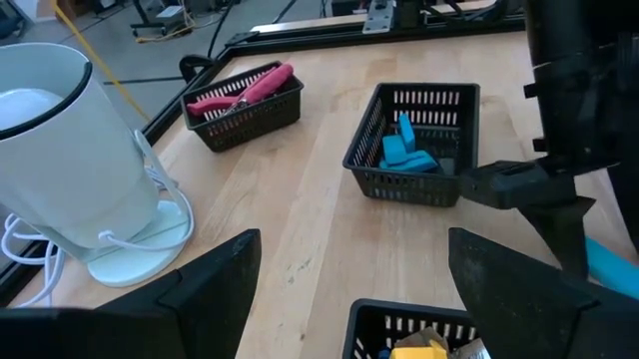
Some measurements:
<question>What's the distance between pixel (x=136, y=31) and pixel (x=410, y=233)? (in inches) Answer in JSON.</question>
<answer>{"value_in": 217.6}</answer>
<question>Identify whichever of pixel (x=41, y=201) and pixel (x=551, y=268) lies farther from the camera. Answer in JSON.</question>
<answer>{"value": "pixel (x=41, y=201)"}</answer>
<question>From where the camera is, is pixel (x=265, y=300) the more distant one compared to pixel (x=253, y=95)? Answer in JSON.</question>
<answer>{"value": false}</answer>
